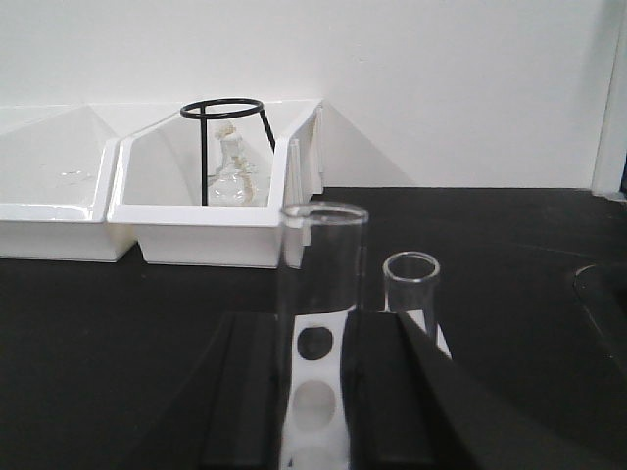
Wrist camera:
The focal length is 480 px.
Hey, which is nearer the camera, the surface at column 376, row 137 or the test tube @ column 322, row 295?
Should be the test tube @ column 322, row 295.
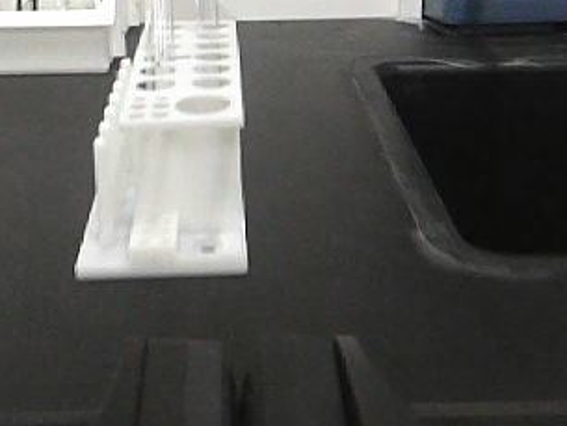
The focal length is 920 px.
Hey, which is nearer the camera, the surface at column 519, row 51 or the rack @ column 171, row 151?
Should be the rack @ column 171, row 151.
